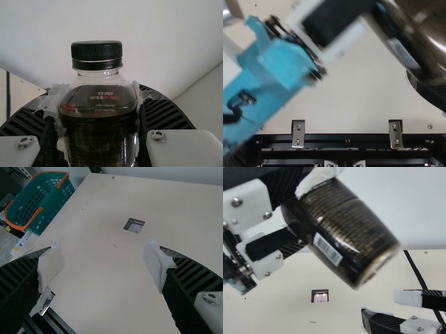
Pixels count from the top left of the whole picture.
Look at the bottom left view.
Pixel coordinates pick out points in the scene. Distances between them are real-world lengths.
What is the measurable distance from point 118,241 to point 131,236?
0.156 feet

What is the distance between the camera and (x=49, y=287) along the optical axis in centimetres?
47.6

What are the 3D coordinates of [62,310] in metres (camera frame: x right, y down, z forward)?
(-0.155, 0.187, 0.424)

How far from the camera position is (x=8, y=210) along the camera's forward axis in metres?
0.711

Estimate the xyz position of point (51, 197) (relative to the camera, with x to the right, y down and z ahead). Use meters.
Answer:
(-0.283, -0.248, 0.634)

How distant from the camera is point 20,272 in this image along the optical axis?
7.8cm

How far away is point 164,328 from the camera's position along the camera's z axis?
0.319 meters

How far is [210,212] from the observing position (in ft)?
1.301

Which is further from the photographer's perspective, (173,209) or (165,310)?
(173,209)

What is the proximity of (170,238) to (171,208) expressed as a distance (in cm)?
11.4

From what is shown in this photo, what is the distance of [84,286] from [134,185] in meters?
0.431

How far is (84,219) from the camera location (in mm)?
565

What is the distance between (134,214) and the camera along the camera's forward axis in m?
0.487

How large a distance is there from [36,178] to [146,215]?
0.679 m

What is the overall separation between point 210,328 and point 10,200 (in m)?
1.292

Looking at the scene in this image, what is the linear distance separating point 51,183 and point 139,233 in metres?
0.684

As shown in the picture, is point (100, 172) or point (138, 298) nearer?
point (138, 298)

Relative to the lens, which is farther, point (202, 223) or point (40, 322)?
point (40, 322)

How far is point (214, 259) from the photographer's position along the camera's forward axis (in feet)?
1.129

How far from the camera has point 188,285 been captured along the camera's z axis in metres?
0.072

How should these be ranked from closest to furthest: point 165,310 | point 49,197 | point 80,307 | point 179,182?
point 165,310 → point 80,307 → point 179,182 → point 49,197

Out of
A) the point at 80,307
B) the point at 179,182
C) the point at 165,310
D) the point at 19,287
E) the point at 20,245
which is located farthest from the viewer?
the point at 20,245

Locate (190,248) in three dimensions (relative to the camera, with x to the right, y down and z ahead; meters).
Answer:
(0.217, -0.004, 0.374)
